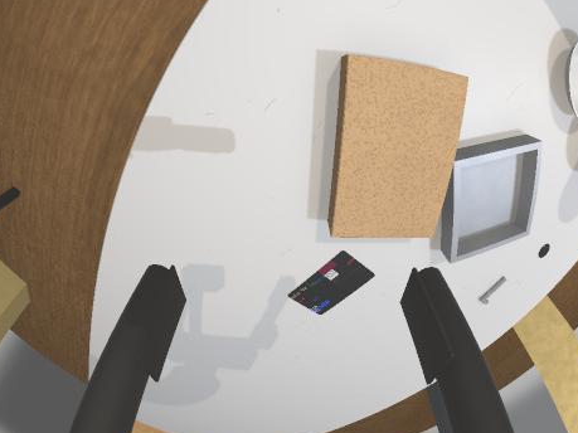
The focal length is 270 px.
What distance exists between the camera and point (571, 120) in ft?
0.59

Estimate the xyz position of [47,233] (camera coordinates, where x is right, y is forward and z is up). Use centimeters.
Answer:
(-159.4, 130.1, -12.5)

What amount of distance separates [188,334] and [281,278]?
0.18 m

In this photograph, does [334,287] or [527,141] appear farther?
[334,287]

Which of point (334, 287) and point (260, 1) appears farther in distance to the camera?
point (334, 287)

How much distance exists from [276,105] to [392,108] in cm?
8.7

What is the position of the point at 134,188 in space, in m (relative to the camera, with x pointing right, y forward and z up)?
(-0.151, 0.235, 0.027)

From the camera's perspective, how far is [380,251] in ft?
0.87

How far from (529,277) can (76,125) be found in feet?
5.35

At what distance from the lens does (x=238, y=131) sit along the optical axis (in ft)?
0.69

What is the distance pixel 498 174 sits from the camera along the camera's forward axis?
0.710 ft

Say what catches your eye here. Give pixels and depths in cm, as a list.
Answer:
- tray (490, 195): 22.8 cm
- hex key (491, 290): 29.7 cm
- bowl (576, 87): 15.6 cm
- box (393, 147): 18.5 cm
- coin (544, 251): 26.9 cm
- card (331, 283): 28.7 cm

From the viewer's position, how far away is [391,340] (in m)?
0.35

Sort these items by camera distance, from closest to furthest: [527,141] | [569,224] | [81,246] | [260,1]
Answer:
[260,1], [527,141], [569,224], [81,246]

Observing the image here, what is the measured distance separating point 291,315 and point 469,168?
0.836 ft

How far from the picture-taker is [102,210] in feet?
3.95

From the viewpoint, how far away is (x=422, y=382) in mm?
435

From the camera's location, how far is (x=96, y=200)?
1176mm
